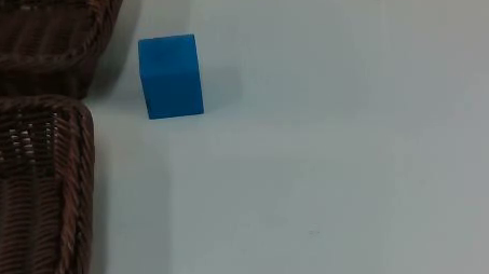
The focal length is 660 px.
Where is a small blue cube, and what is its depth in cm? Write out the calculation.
Location: (168, 62)
Endpoints: (165, 37), (174, 116)
Size in pixels = sqrt((174 - 165)^2 + (116 - 37)^2) = 80 px
Physical size ≈ 6.7 cm
Distance from the camera = focal length * physical size / size in pixels = 660 * 6.7 / 80 = 55.3 cm
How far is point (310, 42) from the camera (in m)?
0.633
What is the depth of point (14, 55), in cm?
52.9
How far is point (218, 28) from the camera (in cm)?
65.6
